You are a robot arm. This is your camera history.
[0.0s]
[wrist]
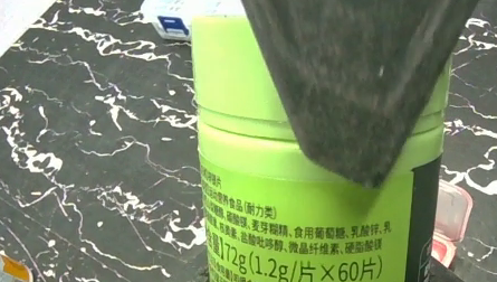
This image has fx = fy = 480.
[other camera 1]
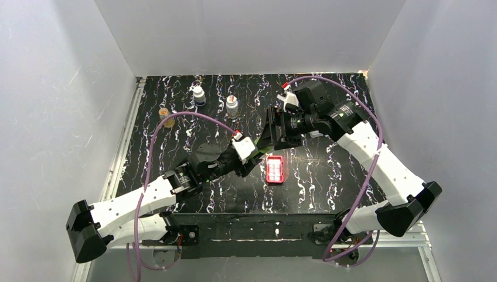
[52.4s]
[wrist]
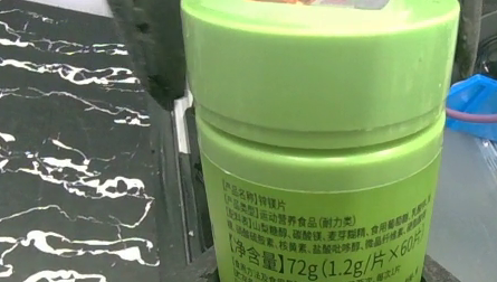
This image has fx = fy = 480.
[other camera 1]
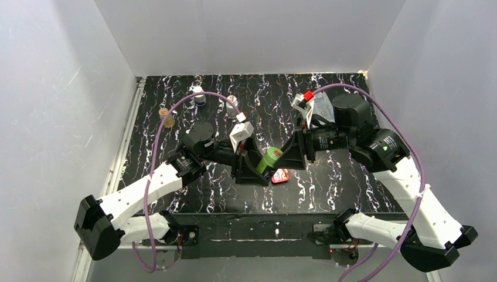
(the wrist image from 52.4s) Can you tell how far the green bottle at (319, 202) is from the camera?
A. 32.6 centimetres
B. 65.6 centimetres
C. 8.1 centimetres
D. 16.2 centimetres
C.
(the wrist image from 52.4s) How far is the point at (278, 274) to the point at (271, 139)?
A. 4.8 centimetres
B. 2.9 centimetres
B.
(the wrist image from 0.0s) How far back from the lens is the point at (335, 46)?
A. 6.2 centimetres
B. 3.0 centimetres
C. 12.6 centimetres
A.
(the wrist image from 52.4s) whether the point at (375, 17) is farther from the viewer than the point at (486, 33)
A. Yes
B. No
B.
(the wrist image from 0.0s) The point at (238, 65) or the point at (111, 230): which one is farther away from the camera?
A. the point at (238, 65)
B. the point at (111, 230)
B.
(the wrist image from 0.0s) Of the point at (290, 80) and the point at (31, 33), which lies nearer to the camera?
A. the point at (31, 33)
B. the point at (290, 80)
B.
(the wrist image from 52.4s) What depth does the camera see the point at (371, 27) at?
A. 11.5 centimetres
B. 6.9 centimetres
B.
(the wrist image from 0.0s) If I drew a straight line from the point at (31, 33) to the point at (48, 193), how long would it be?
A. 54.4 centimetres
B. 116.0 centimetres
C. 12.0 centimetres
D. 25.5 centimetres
D.
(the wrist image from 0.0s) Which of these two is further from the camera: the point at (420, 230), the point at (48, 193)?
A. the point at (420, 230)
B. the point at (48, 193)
B.
